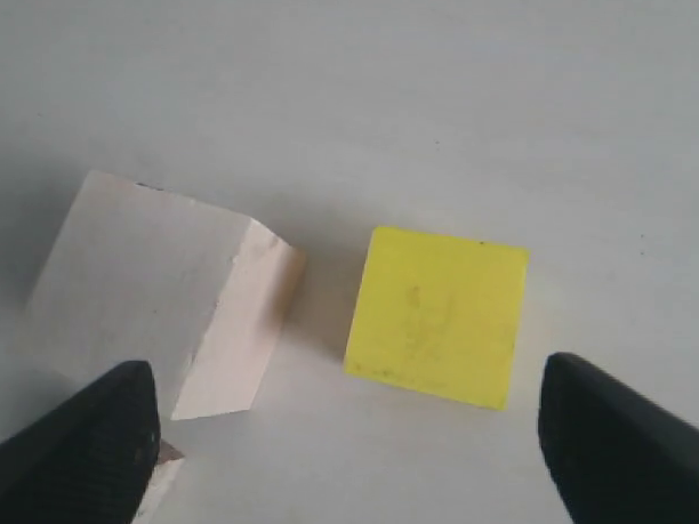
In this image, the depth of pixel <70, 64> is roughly 351 mm.
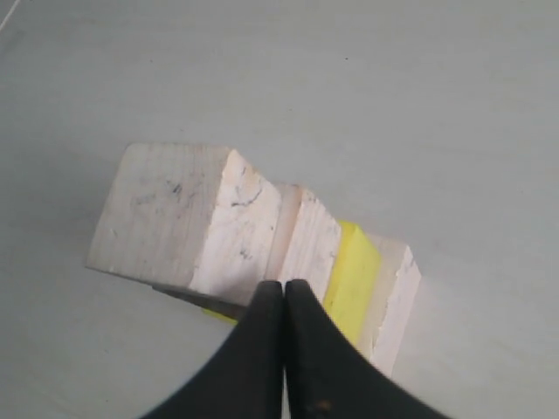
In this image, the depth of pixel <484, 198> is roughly 314 mm.
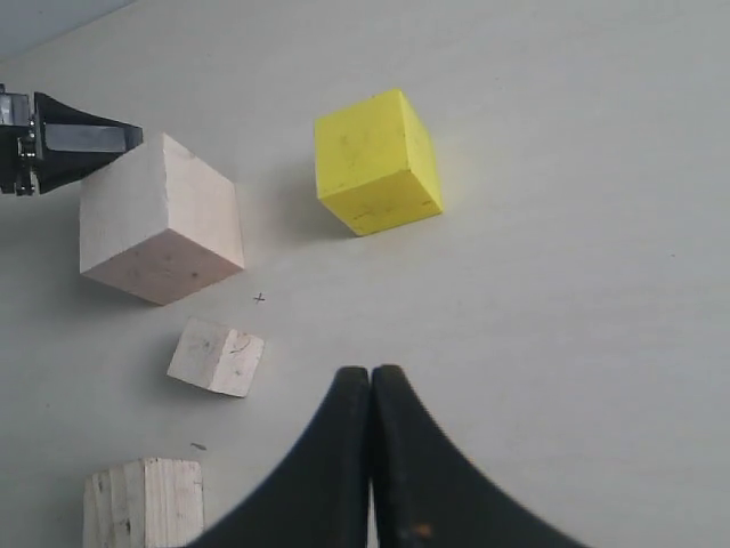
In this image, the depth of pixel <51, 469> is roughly 436 mm.
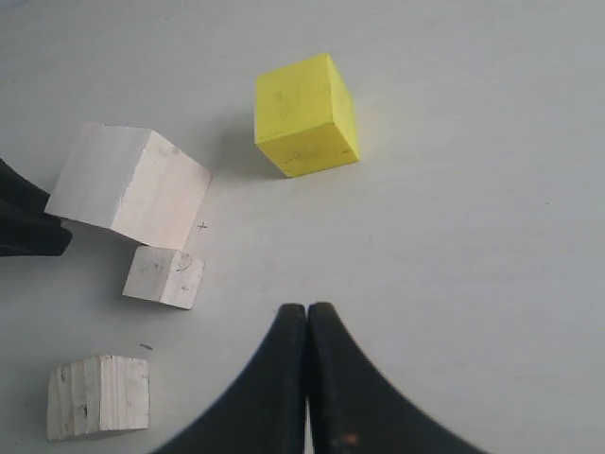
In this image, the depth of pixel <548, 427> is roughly 254 mm.
